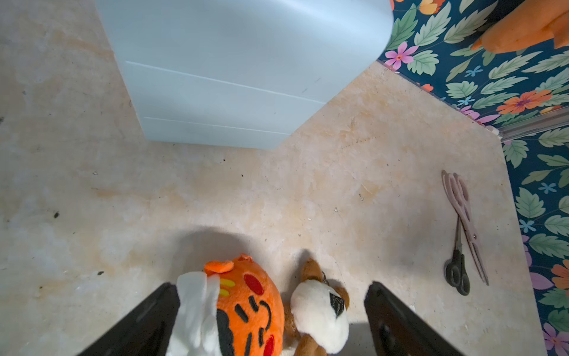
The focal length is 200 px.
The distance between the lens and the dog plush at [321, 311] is 193 mm.
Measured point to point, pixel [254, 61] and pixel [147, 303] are 113 mm apart.
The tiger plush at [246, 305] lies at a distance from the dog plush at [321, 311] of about 84 mm.
